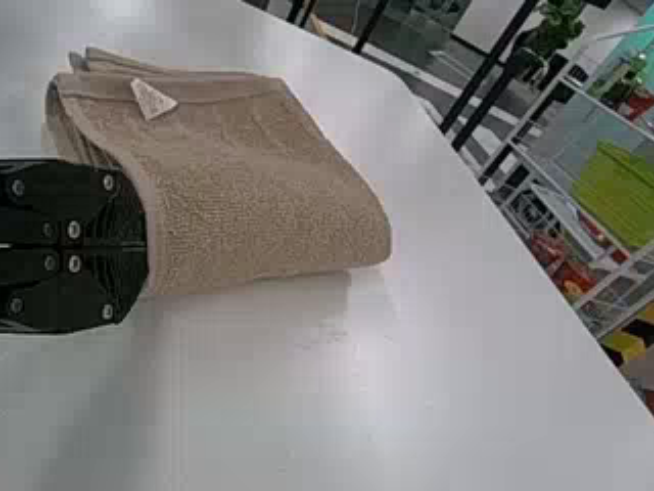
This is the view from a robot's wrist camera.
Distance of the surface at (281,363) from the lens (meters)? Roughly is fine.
Its depth is about 0.23 meters.
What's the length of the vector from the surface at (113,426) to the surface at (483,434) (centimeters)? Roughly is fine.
Best guess: 20 centimeters.
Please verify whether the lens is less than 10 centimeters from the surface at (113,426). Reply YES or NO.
NO
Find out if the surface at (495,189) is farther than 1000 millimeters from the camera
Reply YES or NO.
YES
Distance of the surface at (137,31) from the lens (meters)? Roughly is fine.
Estimated at 0.45 meters.
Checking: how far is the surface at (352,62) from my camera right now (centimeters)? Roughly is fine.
The depth is 80 centimeters.
